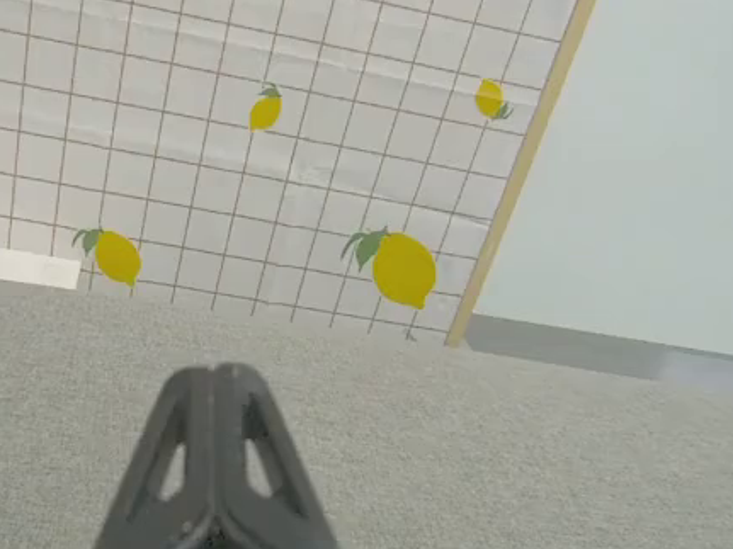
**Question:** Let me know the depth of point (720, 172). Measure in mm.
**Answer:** 1210 mm

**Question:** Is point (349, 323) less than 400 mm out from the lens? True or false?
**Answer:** False

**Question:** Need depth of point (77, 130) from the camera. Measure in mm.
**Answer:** 851 mm

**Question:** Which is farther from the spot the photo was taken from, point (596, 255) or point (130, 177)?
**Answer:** Point (596, 255)

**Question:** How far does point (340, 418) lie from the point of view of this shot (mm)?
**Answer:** 372 mm

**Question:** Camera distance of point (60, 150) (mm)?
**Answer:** 854 mm

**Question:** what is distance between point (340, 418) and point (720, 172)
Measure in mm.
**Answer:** 977 mm

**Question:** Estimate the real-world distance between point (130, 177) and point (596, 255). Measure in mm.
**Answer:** 666 mm

